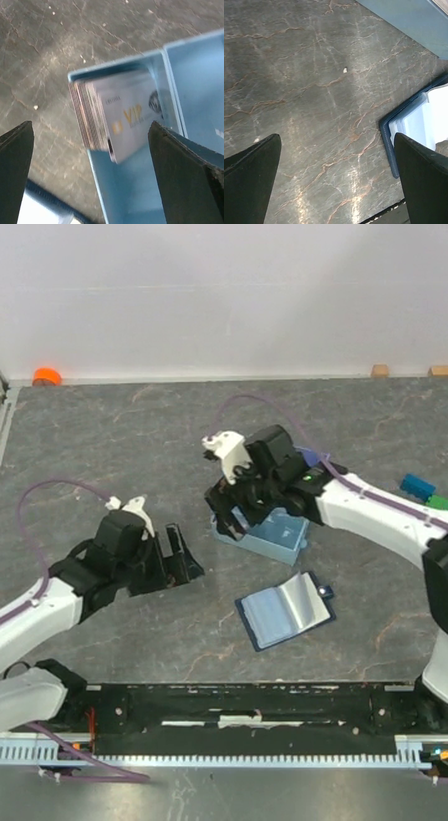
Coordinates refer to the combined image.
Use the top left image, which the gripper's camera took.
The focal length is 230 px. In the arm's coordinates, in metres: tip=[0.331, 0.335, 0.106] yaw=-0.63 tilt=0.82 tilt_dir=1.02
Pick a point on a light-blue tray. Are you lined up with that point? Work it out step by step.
Light-blue tray: at (213, 72)
Going straight down, the gripper lands at: (93, 119)
Error right in the image ~ 0.117 m
Error up in the image ~ 0.038 m
Image right, in the arm's axes = (cos(yaw), sin(yaw)) = (cos(-0.63), sin(-0.63)) = (0.808, -0.589)
Image up, in the arm's axes = (-sin(yaw), cos(yaw)) = (0.589, 0.808)
Move = error right * image right + error up * image up = 0.117 * (0.808, -0.589) + 0.038 * (0.589, 0.808) = (0.117, -0.038) m
New position = tip + move = (0.331, 0.335) + (0.117, -0.038) = (0.448, 0.297) m
Length of the move = sqrt(0.117**2 + (-0.038)**2) = 0.123 m
Lined up (within 0.02 m)? 0.123 >= 0.02, so no
